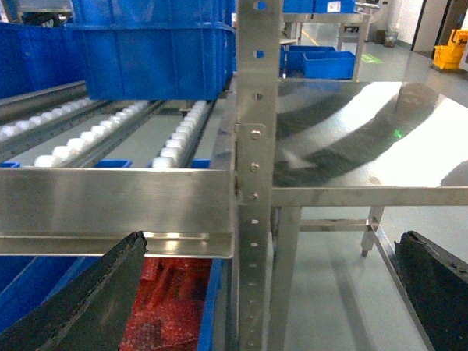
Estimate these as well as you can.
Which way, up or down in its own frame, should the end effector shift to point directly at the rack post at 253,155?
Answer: Down.
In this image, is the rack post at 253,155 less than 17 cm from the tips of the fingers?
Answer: No.
